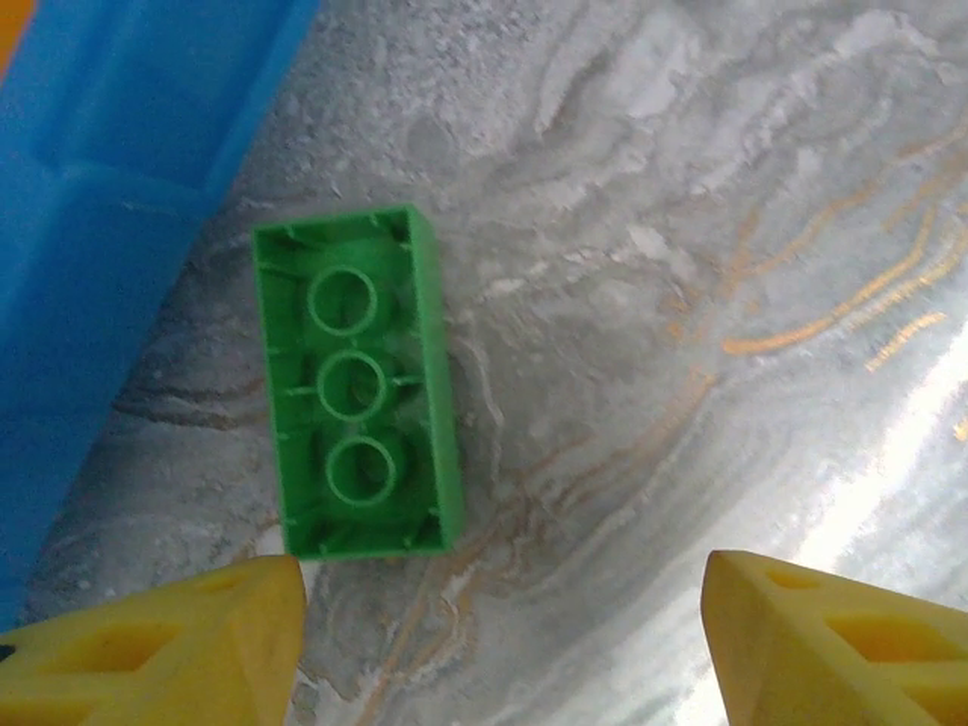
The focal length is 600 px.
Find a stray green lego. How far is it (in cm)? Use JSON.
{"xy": [351, 301], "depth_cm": 12.0}
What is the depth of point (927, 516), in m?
0.121
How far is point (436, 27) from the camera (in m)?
0.129
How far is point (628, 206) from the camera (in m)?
0.126
